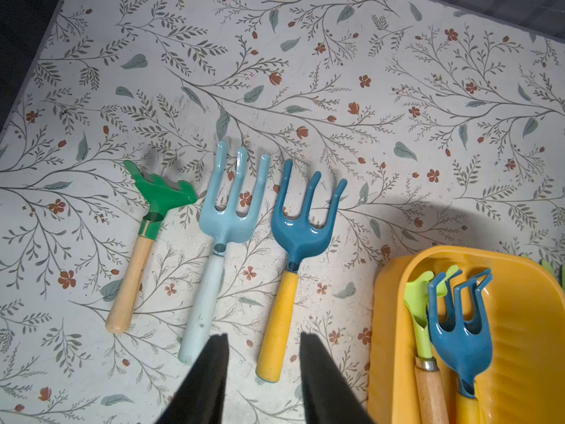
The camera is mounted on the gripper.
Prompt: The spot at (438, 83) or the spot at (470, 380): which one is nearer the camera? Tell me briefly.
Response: The spot at (470, 380) is in front.

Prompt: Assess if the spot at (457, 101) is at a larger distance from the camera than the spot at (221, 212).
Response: Yep

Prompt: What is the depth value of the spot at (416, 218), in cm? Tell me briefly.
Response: It's roughly 30.2 cm from the lens.

